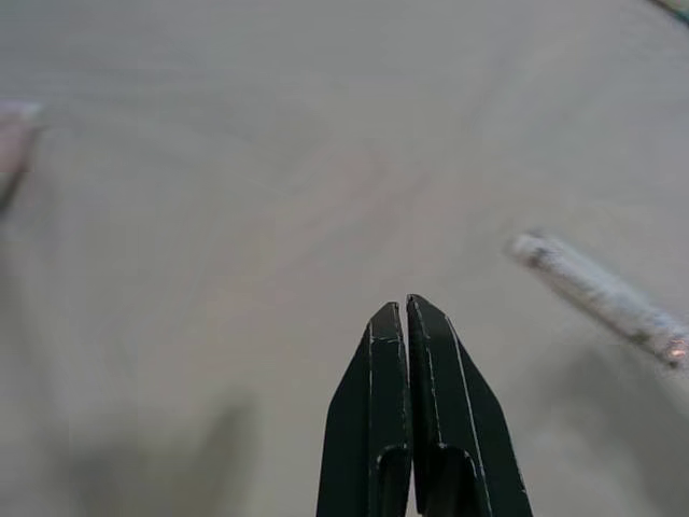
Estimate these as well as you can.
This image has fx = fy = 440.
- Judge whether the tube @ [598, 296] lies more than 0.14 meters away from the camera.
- Yes
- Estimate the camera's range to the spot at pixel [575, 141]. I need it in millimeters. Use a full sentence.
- From where the picture was taken, the spot at pixel [575, 141] is about 422 millimeters away.
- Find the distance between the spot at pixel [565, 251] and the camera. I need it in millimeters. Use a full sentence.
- The estimated depth of the spot at pixel [565, 251] from the camera is 339 millimeters.
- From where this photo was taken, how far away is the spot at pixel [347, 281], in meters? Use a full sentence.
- The spot at pixel [347, 281] has a depth from the camera of 0.321 meters.
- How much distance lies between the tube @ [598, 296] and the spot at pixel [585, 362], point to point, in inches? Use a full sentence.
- The distance separating the tube @ [598, 296] and the spot at pixel [585, 362] is roughly 2.0 inches.
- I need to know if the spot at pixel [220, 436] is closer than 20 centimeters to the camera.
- No
